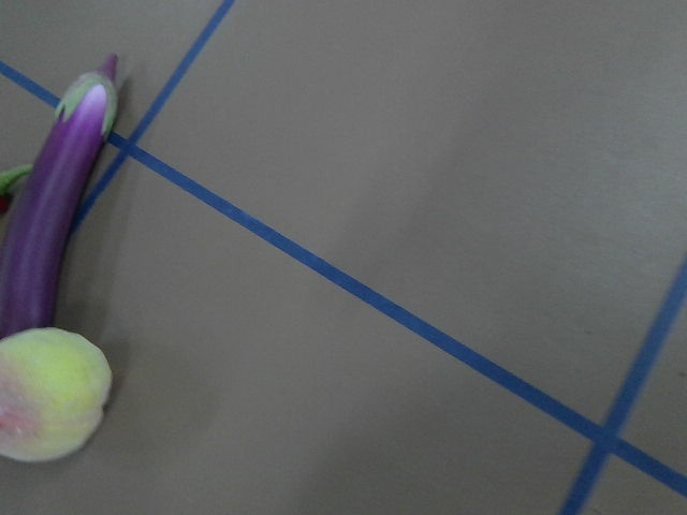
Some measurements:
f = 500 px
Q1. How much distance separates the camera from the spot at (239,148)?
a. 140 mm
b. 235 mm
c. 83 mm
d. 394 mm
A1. d

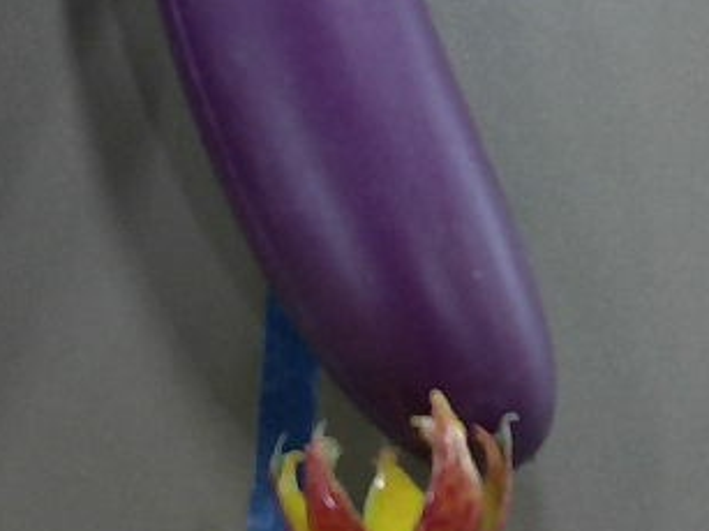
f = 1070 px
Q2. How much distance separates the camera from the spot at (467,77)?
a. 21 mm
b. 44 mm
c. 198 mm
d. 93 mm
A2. c

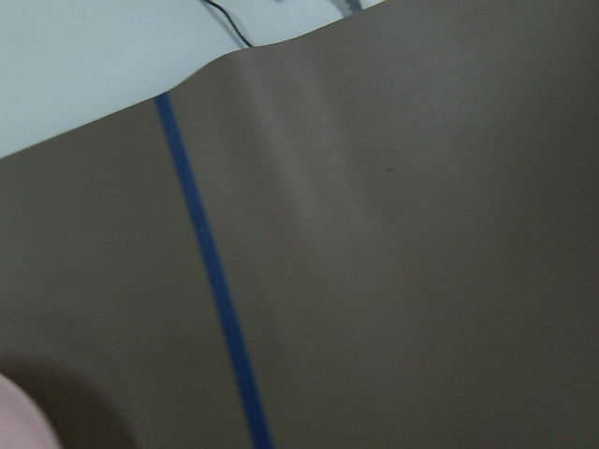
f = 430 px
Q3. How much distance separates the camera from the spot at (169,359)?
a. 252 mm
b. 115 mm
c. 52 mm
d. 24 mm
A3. a

